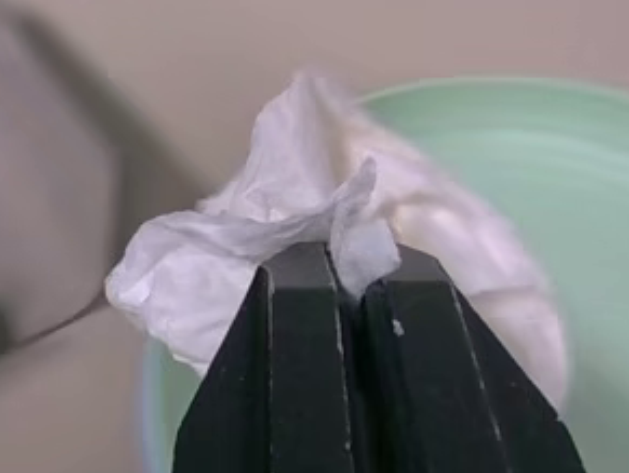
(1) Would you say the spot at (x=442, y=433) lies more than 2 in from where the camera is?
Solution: Yes.
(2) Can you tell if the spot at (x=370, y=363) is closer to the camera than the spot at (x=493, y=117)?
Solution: Yes.
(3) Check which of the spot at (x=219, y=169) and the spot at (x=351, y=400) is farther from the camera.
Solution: the spot at (x=219, y=169)
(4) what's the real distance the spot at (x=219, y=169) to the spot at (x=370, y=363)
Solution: Estimated: 7.4 in.
